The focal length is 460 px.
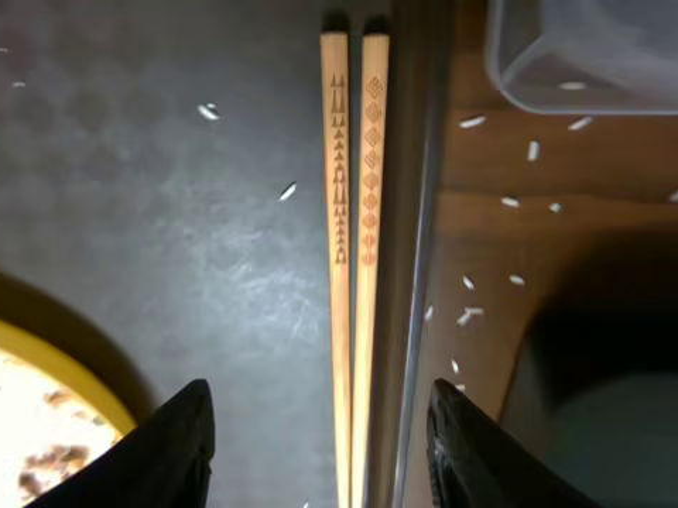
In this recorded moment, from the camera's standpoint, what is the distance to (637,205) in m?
0.16

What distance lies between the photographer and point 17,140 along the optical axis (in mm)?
142

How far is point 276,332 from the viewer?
0.18 m

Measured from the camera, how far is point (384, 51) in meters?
0.13

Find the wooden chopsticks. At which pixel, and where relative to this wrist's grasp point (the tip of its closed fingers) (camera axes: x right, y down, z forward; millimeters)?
(369, 212), offset (15, -48, 59)

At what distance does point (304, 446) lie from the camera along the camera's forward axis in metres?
0.21

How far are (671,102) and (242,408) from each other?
193mm

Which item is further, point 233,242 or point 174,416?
point 233,242

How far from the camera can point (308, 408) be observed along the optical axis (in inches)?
7.95

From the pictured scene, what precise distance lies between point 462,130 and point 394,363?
96 mm

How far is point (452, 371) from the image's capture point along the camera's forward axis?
0.20m

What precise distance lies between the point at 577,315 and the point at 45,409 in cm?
22.3

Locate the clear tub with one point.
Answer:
(602, 71)

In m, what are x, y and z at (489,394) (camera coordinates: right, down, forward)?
(0.065, 0.061, 0.202)

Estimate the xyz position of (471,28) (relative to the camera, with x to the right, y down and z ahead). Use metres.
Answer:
(0.037, -0.064, 0.130)

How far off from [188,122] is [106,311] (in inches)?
3.36

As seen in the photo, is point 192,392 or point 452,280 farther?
point 452,280

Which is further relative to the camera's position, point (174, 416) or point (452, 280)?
point (452, 280)

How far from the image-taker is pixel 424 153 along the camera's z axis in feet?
0.48
